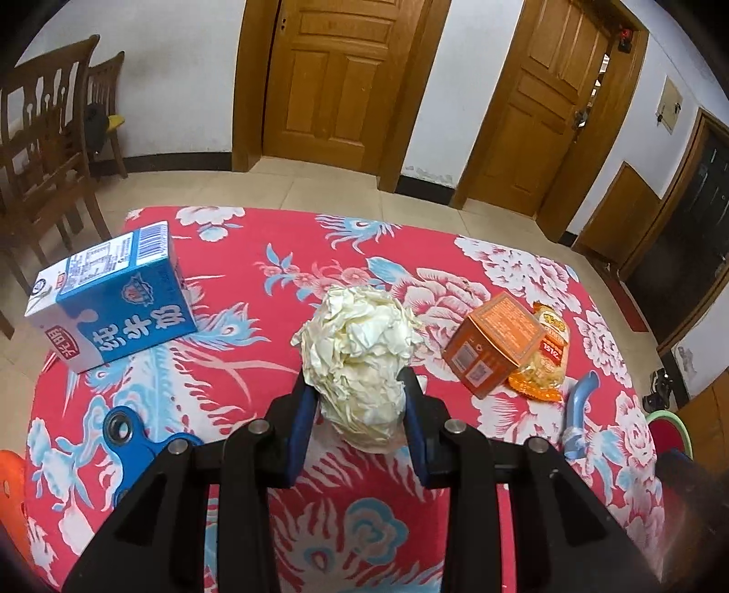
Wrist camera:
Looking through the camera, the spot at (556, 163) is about 152.9 centimetres away.
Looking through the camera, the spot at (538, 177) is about 163.7 centimetres away.
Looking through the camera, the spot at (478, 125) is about 119.9 centimetres away.
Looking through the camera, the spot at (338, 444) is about 13.4 centimetres away.
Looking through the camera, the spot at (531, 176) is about 163.6 centimetres away.
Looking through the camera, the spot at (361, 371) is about 10.0 centimetres away.
